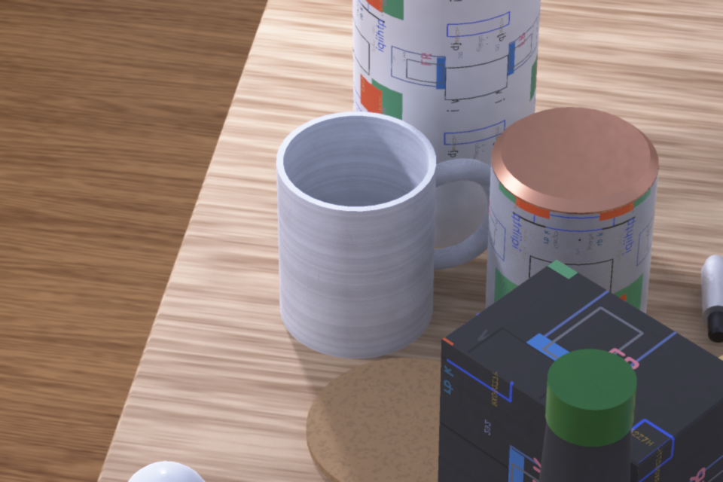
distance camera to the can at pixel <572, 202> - 1.2 meters
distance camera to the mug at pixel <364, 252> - 1.2 meters
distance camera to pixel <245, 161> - 1.4 meters
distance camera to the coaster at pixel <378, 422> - 1.2 meters
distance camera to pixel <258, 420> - 1.2 meters
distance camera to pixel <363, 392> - 1.2 meters
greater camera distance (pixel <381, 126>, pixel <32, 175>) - pixel <32, 175>
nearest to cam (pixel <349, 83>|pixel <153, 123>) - pixel <349, 83>
